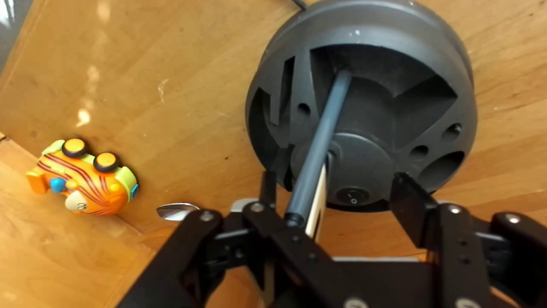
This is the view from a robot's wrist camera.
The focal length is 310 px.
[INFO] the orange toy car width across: 8 cm
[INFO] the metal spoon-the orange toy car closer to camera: the orange toy car
